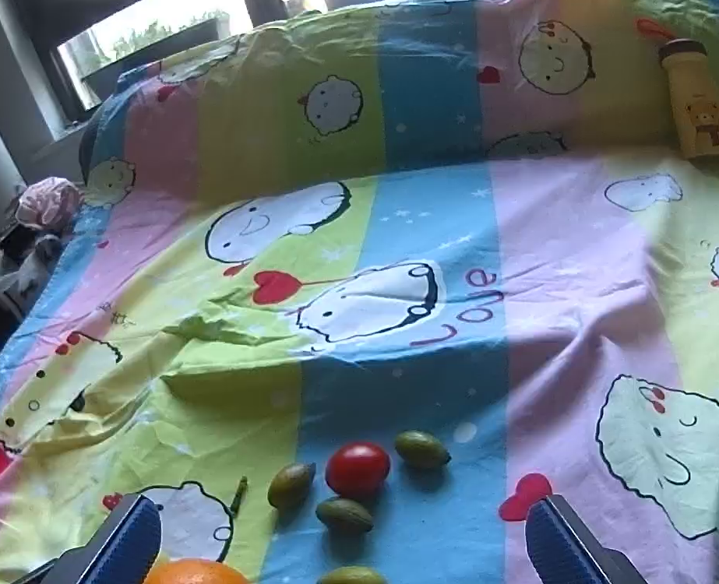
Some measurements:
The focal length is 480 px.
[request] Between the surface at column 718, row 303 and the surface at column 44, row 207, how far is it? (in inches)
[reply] 34.7 in
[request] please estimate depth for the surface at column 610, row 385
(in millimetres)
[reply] 213 mm
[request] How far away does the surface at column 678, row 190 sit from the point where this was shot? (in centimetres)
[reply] 37.0 cm
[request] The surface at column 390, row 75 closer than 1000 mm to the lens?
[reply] yes
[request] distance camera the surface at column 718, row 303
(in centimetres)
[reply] 26.3 cm
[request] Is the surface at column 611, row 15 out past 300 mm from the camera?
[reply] yes
